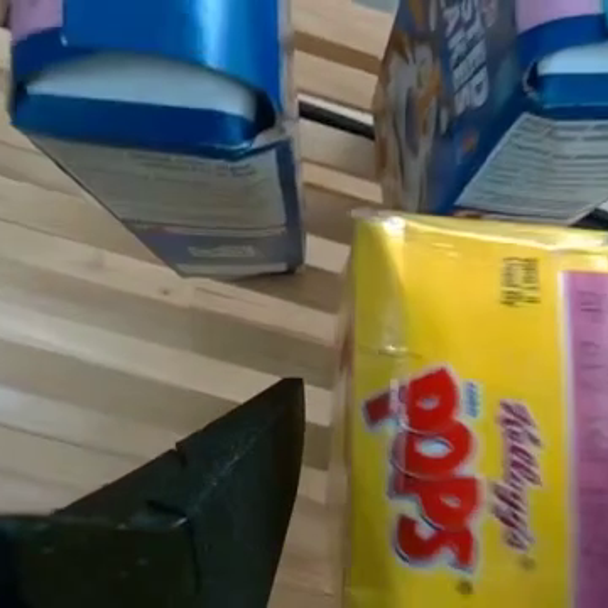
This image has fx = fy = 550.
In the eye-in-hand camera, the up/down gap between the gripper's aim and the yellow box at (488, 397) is 0.017 meters up.
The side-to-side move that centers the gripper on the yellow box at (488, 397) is 0.004 meters to the right.
